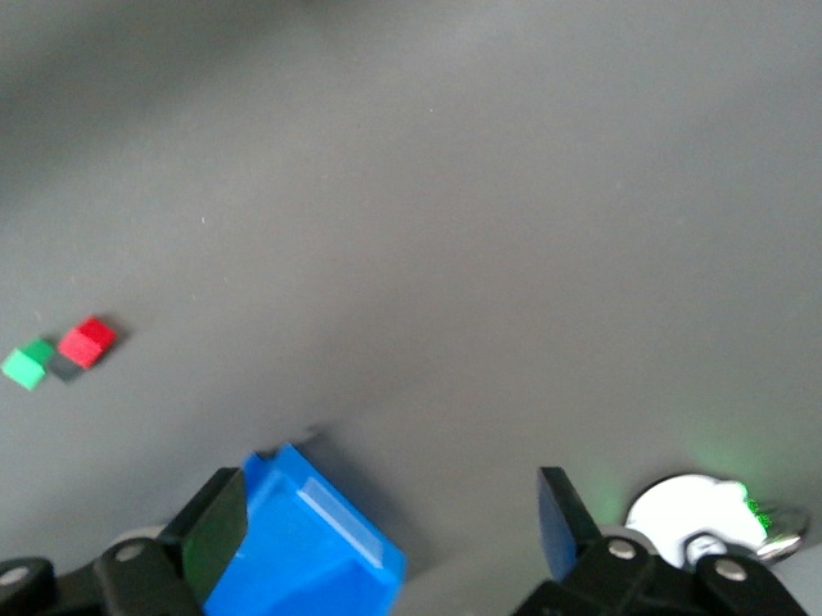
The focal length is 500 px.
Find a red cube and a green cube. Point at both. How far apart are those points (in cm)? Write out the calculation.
Red cube: pixel (84, 345), depth ≈ 55.8 cm
Green cube: pixel (23, 366), depth ≈ 57.0 cm
Difference across the image ≈ 8.3 cm
Depth difference = 57.0 - 55.8 = 1.2 cm
Total distance = √(difference across the image² + depth difference²) = √(8.3² + 1.2²) = 8.4 cm
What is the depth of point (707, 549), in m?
0.604
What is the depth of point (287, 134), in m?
0.509
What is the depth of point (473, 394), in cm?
64.2
